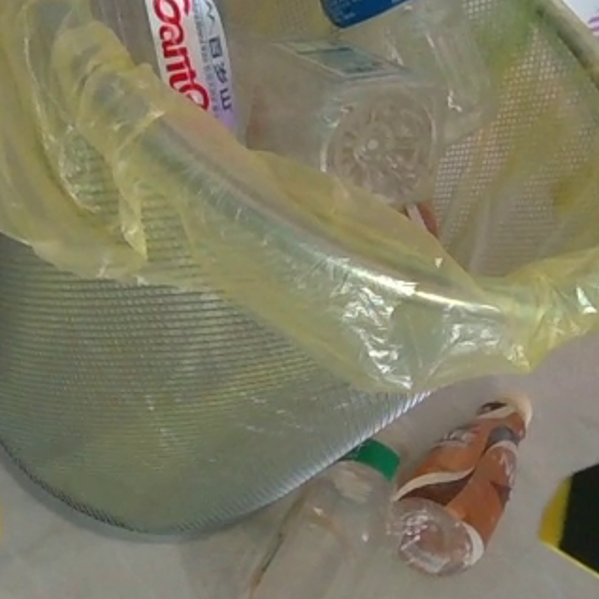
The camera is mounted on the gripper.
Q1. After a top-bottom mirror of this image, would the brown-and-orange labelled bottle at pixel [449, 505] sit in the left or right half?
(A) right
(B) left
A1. A

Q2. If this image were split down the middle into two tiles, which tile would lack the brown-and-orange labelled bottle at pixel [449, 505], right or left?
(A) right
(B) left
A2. B

